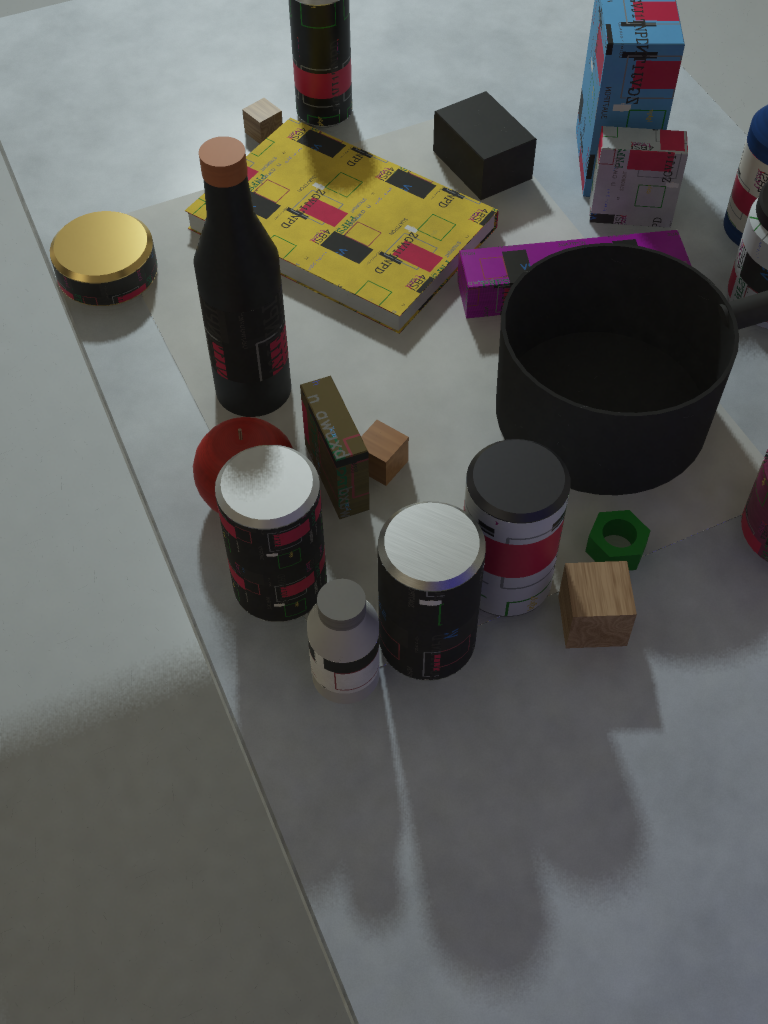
Operator: ok so the box at (x=484, y=145) and the can at (x=429, y=589), which one is further away from the camera in this shot
Robot: The box.
Operator: Under 90 inches from the camera, the surface at (x=94, y=886)? Answer yes or no.
Robot: Yes.
Operator: Camera distance of the surface at (x=611, y=605)?
Robot: About 33.0 inches.
Operator: Hey, which is nearer the camera, the surface at (x=473, y=248) or the surface at (x=706, y=420)?
Robot: The surface at (x=706, y=420).
Operator: Depth to the surface at (x=594, y=542), please.
Robot: About 35.1 inches.
Operator: what depth is the surface at (x=627, y=603) at
Robot: About 33.0 inches.
Operator: The surface at (x=700, y=286) is less than 23 inches from camera, true? Answer yes or no.
Robot: No.
